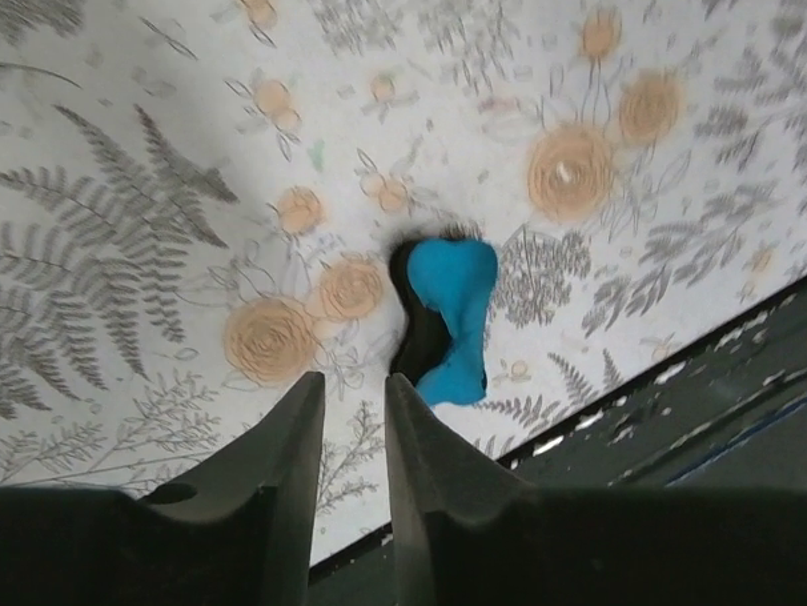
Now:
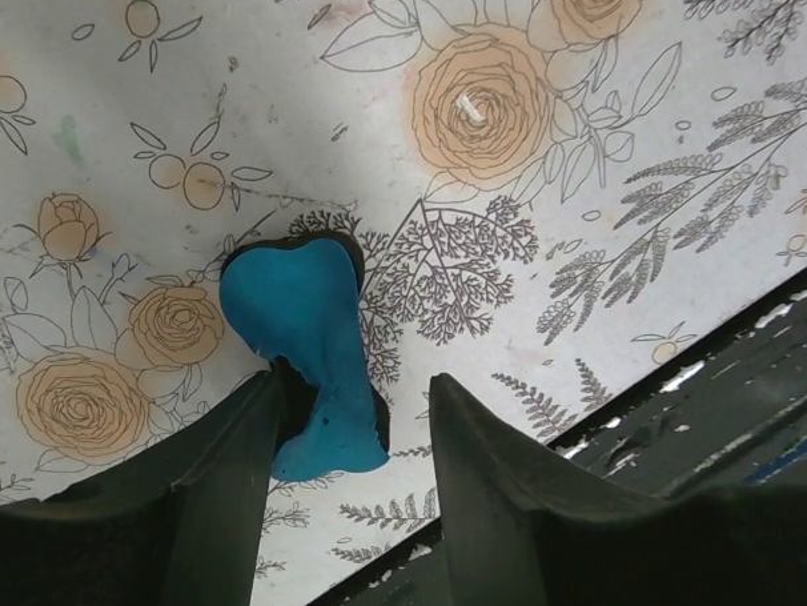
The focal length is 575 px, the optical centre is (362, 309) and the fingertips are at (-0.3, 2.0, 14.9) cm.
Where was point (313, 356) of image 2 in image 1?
[452, 316]
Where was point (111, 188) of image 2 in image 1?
[334, 189]
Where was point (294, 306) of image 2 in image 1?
[447, 281]
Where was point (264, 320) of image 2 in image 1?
[427, 287]
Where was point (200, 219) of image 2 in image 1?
[385, 218]
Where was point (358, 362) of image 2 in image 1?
[482, 323]
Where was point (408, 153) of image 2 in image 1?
[522, 195]
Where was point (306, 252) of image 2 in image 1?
[463, 245]
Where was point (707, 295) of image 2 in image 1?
[690, 316]
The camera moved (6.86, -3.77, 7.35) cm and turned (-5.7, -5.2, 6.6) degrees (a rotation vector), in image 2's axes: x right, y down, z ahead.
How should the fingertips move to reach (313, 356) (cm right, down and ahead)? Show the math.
In image 1: (452, 316)
Lens distortion: small
Corrected for the turn = (452, 316) rotated by (5.7, 5.2, -6.6) degrees = (504, 245)
Parallax in x = 504 - 313 = 191 px
Pixels from centre = 504 - 362 = 142 px
Depth = (focal length × move right - pixels from centre × move ahead) / parallax = (575 × 6.86 - 142 × 7.35) / 191 = (3944.5 - 1043.7) / 191 = 2900.8 / 191 = 15.2 cm
Right of the camera = (x - centre x) × depth / focal length = (313 - 362) × 15.2 / 575 = -1.3 cm
Down from the camera = (y - centre y) × depth / focal length = (356 - 309) × 15.2 / 575 = 1.2 cm
Offset = (right, down, depth) - fingertips = (-1.3, 1.2, 15.2) - (-0.3, 2.0, 14.9) = (-1.0, -0.8, 0.3) cm
Would the fingertips close on that exact spot? maybe
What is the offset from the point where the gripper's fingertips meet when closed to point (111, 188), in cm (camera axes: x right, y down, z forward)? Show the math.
In image 1: (334, 189)
Lens distortion: small
Corrected for the turn = (334, 189) rotated by (5.7, 5.2, -6.6) degrees = (369, 129)
Parallax in x = 369 - 111 = 258 px
Pixels from centre = 369 - 362 = 7 px
Depth = (focal length × move right - pixels from centre × move ahead) / parallax = (575 × 6.86 - 7 × 7.35) / 258 = (3944.5 - 51.45) / 258 = 3893.05 / 258 = 15.1 cm
Right of the camera = (x - centre x) × depth / focal length = (111 - 362) × 15.1 / 575 = -6.6 cm
Down from the camera = (y - centre y) × depth / focal length = (188 - 309) × 15.1 / 575 = -3.2 cm
Offset = (right, down, depth) - fingertips = (-6.6, -3.2, 15.1) - (-0.3, 2.0, 14.9) = (-6.3, -5.2, 0.2) cm
Would the fingertips close on that exact spot? no
